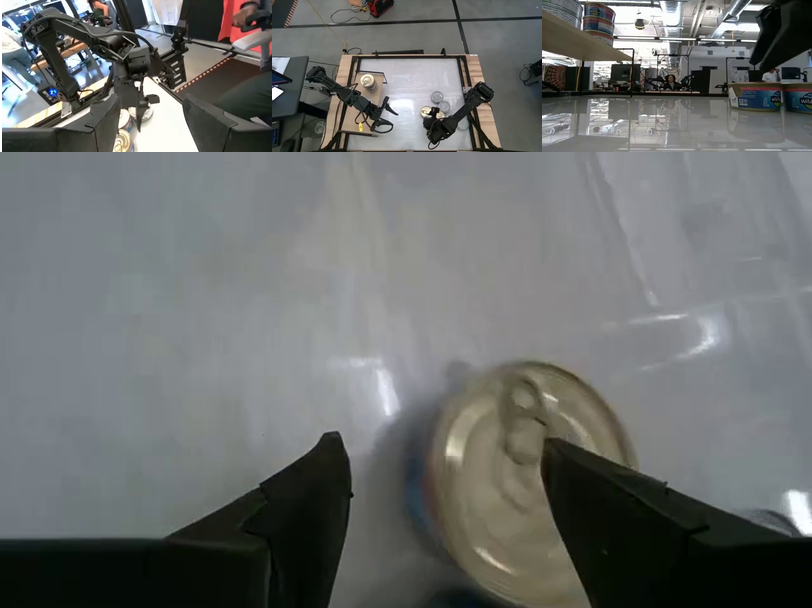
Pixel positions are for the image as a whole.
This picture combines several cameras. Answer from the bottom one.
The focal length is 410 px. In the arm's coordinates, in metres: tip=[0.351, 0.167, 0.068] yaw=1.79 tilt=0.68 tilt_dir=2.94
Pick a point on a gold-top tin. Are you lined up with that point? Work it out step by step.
Gold-top tin: pixel (526, 483)
Where the gripper would land, going straight down: (384, 465)
Error right in the picture: about 0.039 m
Error up in the picture: about -0.007 m
Picture right, in the arm's axes = (cos(yaw), sin(yaw)) = (cos(1.79), sin(1.79)) = (-0.217, 0.976)
Picture up, in the arm's axes = (-sin(yaw), cos(yaw)) = (-0.976, -0.217)
Move = error right * picture right + error up * picture up = 0.039 * (-0.217, 0.976) + (-0.007) * (-0.976, -0.217) = (-0.002, 0.040) m
New position = tip + move = (0.351, 0.167) + (-0.002, 0.040) = (0.349, 0.207) m
Length of the move = sqrt((-0.002)^2 + 0.040^2) = 0.040 m
Lined up (within 0.02 m)? 0.040 >= 0.02, so no
